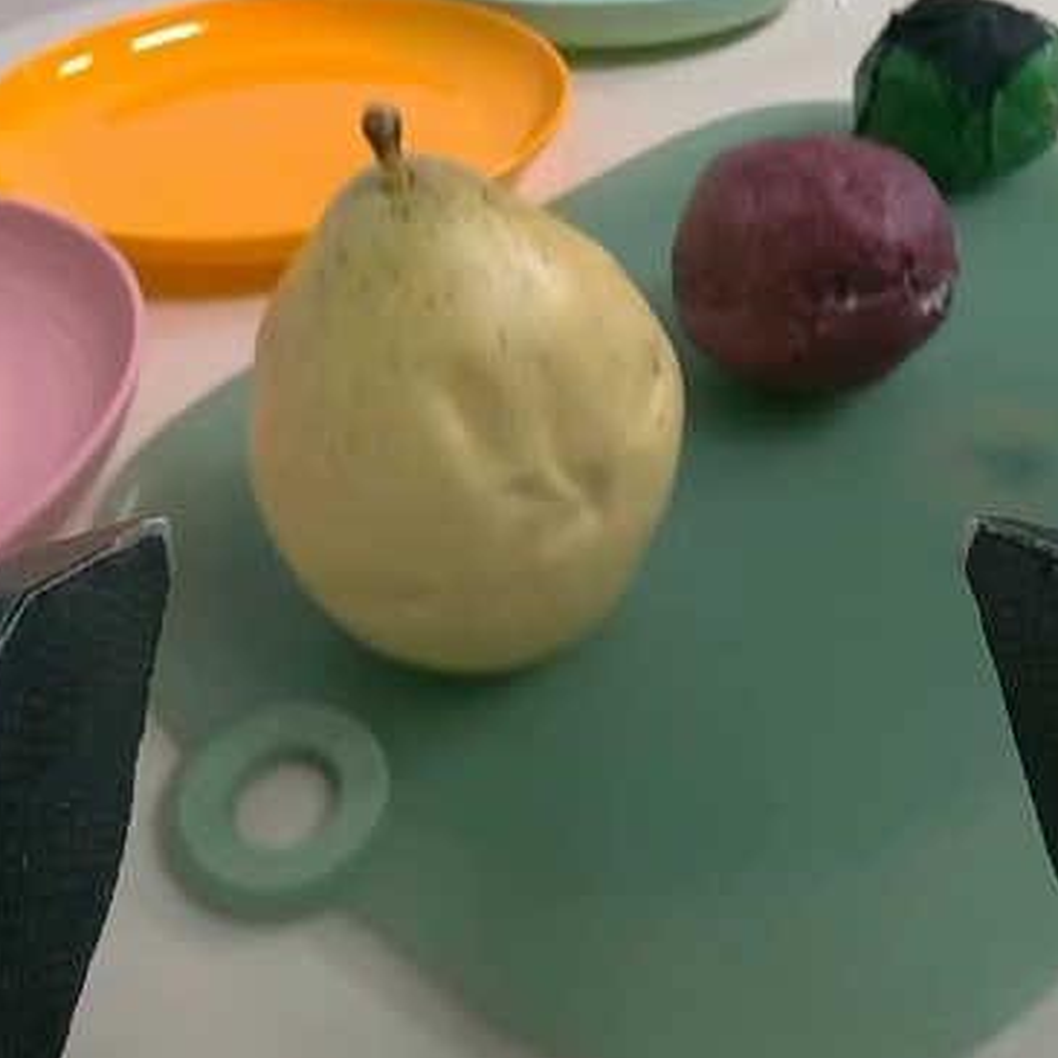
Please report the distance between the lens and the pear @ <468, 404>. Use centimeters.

15.7 cm

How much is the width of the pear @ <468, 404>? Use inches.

2.6 in

